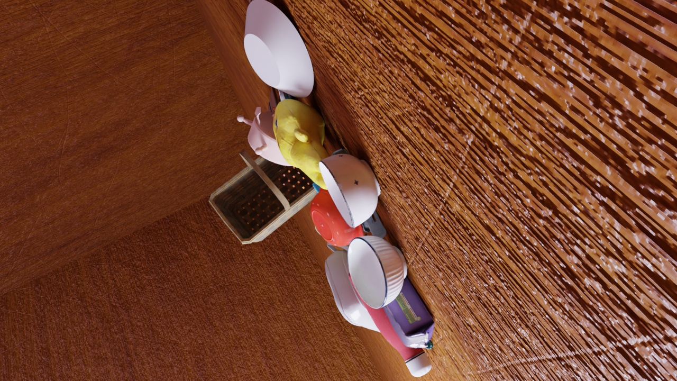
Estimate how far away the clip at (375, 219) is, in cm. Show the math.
Opposite edges: (345, 149), (382, 237)
True span ≈ 16.7 cm
Span in the image = √((382 - 345)² + (237 - 149)²) = 95 px
Focal length ≈ 490 px
Distance = focal length · true span / span in the image = 490 · 16.7 / 95 = 86.1 cm
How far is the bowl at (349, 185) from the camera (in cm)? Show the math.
Opposite edges: (332, 154), (367, 219)
True span ≈ 11.1 cm
Span in the image = √((367 - 332)² + (219 - 154)²) = 74 px
Distance = focal length · true span / span in the image = 490 · 11.1 / 74 = 73.5 cm
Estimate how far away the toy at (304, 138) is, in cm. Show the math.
Opposite edges: (304, 103), (315, 183)
True span ≈ 14.2 cm
Span in the image = √((315 - 304)² + (183 - 103)²) = 81 px
Distance = focal length · true span / span in the image = 490 · 14.2 / 81 = 85.9 cm
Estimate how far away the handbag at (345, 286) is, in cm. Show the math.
Opposite edges: (328, 244), (363, 327)
True span ≈ 21.3 cm
Span in the image = √((363 - 328)² + (327 - 244)²) = 90 px
Distance = focal length · true span / span in the image = 490 · 21.3 / 90 = 116.0 cm
